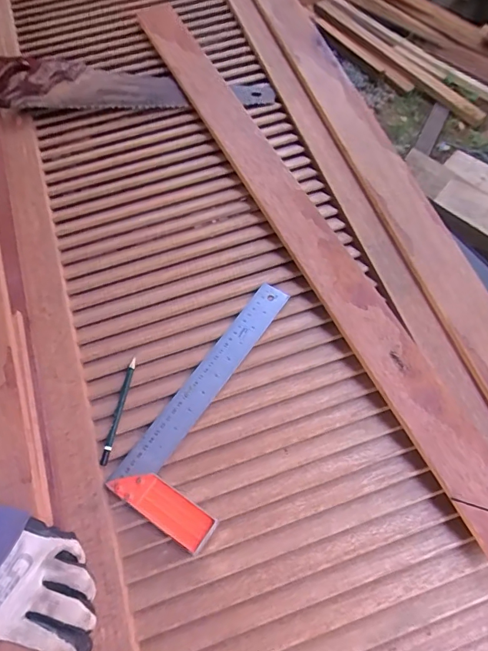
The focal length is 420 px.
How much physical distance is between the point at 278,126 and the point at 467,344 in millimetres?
423

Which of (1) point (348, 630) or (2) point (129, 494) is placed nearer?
(1) point (348, 630)

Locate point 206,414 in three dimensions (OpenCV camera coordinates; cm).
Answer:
(-4.2, 10.2, 47.6)

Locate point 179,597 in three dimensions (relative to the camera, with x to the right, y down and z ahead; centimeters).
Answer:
(-6.3, 26.7, 39.4)

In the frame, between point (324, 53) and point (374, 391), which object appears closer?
point (374, 391)

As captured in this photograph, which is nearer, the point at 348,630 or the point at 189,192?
the point at 348,630

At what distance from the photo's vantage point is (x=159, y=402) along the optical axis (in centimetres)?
48.9

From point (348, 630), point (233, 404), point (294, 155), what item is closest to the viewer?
point (348, 630)

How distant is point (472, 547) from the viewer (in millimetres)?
383

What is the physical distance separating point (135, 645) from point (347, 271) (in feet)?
1.49

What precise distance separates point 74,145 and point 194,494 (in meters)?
0.56

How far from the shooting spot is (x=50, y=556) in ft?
1.18

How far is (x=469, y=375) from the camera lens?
0.46 meters

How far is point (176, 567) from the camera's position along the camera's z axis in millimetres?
406

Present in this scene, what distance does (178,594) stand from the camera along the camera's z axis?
15.54 inches

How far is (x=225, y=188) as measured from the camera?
0.63 meters

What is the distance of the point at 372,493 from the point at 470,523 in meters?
0.09

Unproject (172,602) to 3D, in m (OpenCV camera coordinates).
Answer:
(-0.069, 0.271, 0.392)

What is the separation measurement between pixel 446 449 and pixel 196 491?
26.3 cm

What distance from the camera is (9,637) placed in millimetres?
327

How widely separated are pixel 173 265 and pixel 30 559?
37.6 centimetres

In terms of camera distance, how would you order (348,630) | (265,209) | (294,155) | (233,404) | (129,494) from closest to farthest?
(348,630) < (129,494) < (233,404) < (265,209) < (294,155)

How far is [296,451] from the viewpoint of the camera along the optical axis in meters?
0.45
